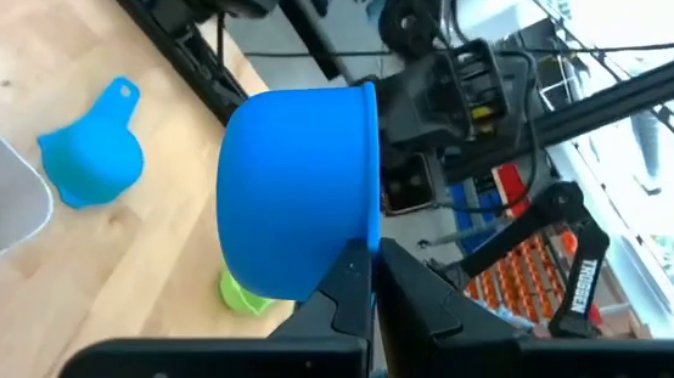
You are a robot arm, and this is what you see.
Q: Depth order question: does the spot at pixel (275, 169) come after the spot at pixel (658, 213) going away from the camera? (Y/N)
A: N
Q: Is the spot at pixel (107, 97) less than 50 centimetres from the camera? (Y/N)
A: Y
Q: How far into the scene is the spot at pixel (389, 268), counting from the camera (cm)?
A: 8.5 centimetres
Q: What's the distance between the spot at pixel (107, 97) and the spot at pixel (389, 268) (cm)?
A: 36.8 centimetres
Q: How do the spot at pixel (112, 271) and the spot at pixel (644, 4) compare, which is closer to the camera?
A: the spot at pixel (112, 271)
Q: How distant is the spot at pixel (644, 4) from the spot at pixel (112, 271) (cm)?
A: 390.0 centimetres
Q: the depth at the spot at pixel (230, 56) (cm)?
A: 56.8 centimetres
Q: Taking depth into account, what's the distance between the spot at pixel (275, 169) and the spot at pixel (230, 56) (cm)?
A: 51.2 centimetres
